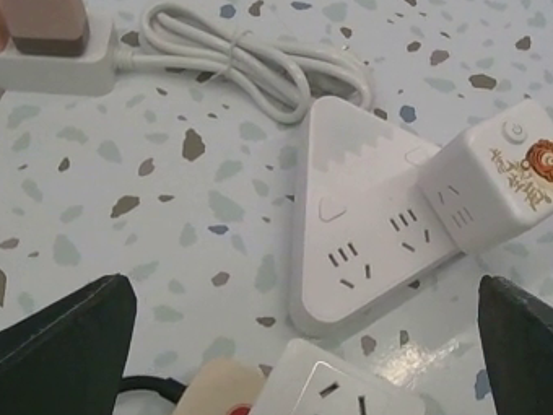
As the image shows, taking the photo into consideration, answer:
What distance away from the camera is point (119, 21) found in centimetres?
46.2

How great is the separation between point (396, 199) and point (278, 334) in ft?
0.321

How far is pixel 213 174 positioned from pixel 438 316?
15.9 centimetres

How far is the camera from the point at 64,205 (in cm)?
37.9

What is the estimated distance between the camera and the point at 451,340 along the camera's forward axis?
1.143 ft

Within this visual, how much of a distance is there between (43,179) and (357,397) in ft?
0.741

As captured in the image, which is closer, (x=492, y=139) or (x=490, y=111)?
(x=492, y=139)

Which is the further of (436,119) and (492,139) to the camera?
(436,119)

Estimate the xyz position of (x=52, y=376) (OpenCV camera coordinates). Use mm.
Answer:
(-36, 28, 108)

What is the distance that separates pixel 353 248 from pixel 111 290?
0.701ft

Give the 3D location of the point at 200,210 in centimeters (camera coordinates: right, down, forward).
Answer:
(-4.4, 0.2, 38.4)

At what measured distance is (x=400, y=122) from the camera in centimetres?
43.0

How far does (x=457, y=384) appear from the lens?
335mm

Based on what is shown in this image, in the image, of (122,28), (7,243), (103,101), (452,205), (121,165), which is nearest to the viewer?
(452,205)

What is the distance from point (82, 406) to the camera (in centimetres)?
12.1

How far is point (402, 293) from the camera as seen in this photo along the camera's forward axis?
36.2 cm

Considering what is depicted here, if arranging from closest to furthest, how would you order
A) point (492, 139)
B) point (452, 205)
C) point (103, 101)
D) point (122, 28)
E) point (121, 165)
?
point (492, 139), point (452, 205), point (121, 165), point (103, 101), point (122, 28)

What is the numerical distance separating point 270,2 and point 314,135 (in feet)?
0.574

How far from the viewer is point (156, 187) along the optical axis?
39.0 cm

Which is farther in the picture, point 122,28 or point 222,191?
point 122,28

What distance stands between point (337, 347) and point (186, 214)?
11.8 centimetres

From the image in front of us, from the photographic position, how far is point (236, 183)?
39.5cm

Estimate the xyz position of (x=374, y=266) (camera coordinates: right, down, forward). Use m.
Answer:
(0.052, 0.031, 0.334)
